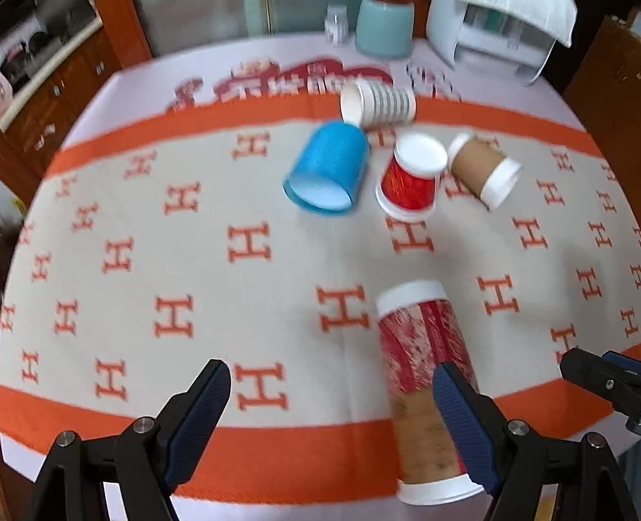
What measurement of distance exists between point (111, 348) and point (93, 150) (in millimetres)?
387

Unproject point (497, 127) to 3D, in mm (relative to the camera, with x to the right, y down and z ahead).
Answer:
(302, -238, 422)

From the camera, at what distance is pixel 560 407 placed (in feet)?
0.772

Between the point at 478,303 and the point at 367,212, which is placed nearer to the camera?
the point at 478,303

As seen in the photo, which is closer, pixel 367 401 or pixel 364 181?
pixel 367 401

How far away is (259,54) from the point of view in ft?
1.716

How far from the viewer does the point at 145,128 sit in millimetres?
427

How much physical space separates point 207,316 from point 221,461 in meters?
0.146

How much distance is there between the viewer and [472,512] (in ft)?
0.643

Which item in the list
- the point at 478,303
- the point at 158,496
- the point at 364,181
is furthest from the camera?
the point at 364,181

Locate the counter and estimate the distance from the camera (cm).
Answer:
[281, 453], 23.3 cm

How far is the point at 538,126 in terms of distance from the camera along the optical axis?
438mm

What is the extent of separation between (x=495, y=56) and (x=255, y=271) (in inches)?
25.46

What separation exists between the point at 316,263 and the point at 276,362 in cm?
10.8

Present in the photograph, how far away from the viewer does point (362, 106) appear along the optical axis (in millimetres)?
344

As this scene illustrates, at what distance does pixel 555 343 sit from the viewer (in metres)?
0.269

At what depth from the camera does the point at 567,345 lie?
266 millimetres

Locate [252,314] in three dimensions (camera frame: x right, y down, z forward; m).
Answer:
(-0.067, 0.052, 0.291)
